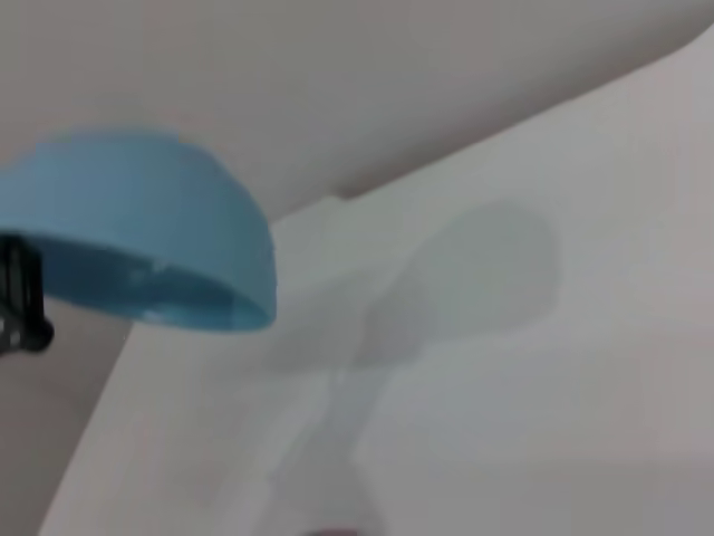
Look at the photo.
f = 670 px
does the point at x=440, y=395 sit further than 96cm away from the lens
[1] Yes
[2] No
[2] No
Ranking the point at x=609, y=499 and the point at x=417, y=449 by distance from the camera, which comes out farther?
[1] the point at x=417, y=449
[2] the point at x=609, y=499
[1] the point at x=417, y=449
Is the separation between the point at x=113, y=32 and the camera under 88cm?
[1] Yes
[2] No
[1] Yes
Range to the point at x=436, y=69?
[1] 304.6cm
[2] 92.4cm
[3] 50.8cm
[4] 167.7cm
[3] 50.8cm
Of the point at x=32, y=39 and the point at x=658, y=441, which is a longer way from the camera?
[1] the point at x=658, y=441
[2] the point at x=32, y=39
[2] the point at x=32, y=39
